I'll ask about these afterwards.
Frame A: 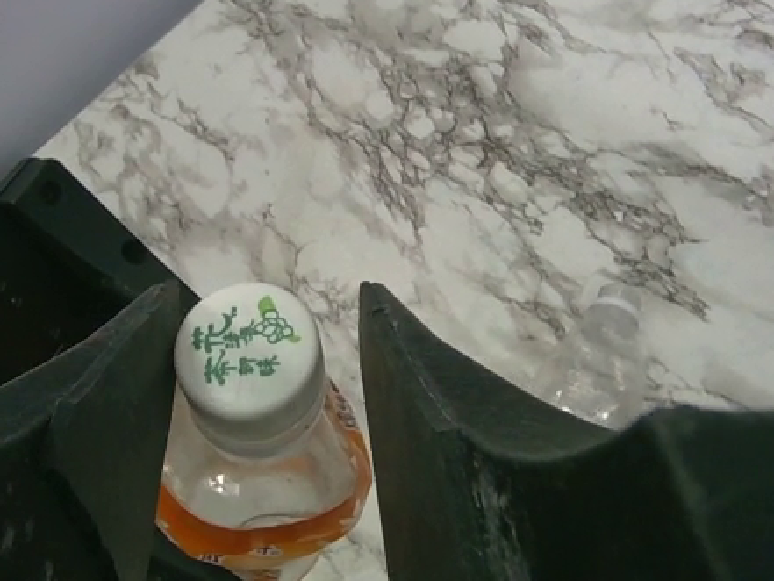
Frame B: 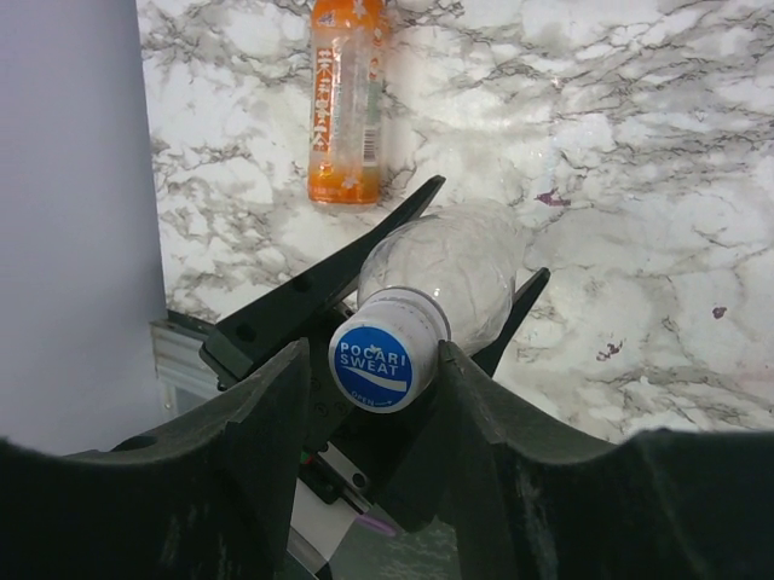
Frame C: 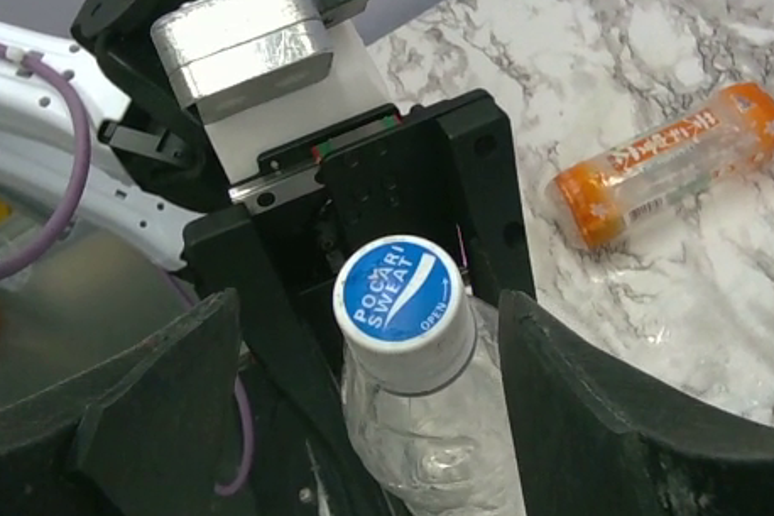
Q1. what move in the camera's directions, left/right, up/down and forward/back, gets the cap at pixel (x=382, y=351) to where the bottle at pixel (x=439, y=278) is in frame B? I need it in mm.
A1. 19 millimetres to the right, 21 millimetres up, 33 millimetres forward.

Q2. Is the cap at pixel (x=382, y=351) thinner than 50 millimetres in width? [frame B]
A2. Yes.

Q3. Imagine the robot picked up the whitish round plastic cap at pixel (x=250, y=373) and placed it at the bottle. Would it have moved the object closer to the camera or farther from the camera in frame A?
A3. Farther.

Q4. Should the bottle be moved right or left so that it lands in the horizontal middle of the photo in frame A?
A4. Left.

